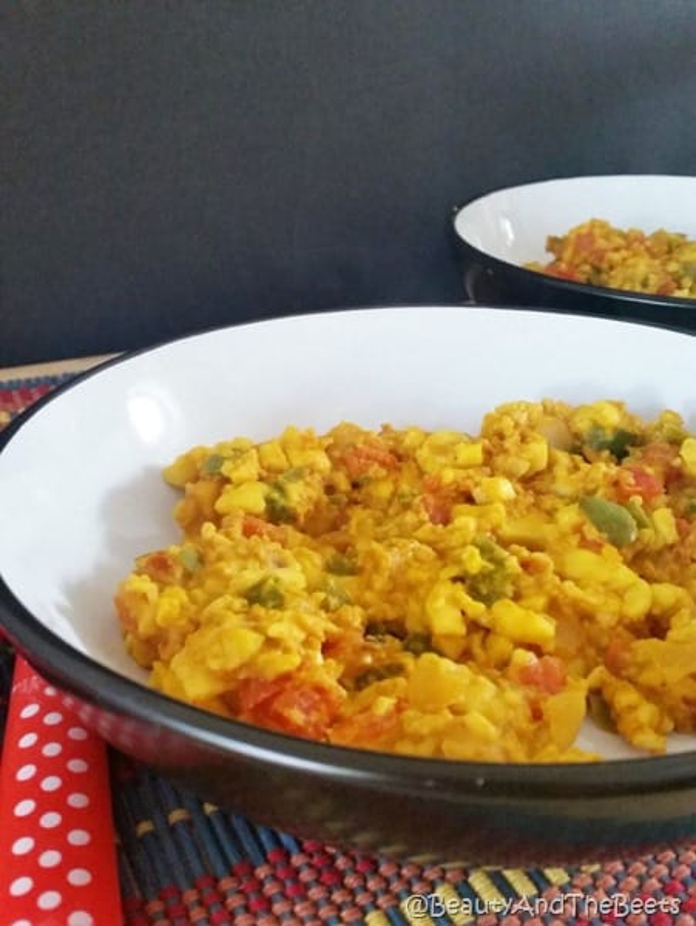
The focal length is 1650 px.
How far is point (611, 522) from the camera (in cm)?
43.5
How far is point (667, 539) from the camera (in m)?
0.439
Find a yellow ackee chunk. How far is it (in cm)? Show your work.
Location: (596, 568)
Edges: (556, 557), (638, 579)
Size in the image = √((638 - 556)² + (579 - 557)²) = 85 px
True size ≈ 2.2 cm
Distance from the camera = focal length × true size / size in the image = 1650 × 2.2 / 85 = 42.7 cm
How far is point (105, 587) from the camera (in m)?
0.427
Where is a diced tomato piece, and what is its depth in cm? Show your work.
Location: (289, 706)
Edges: (236, 696), (335, 713)
Size in the image = √((335 - 236)² + (713 - 696)²) = 100 px
True size ≈ 2.3 cm
Distance from the camera = focal length × true size / size in the image = 1650 × 2.3 / 100 = 37.9 cm
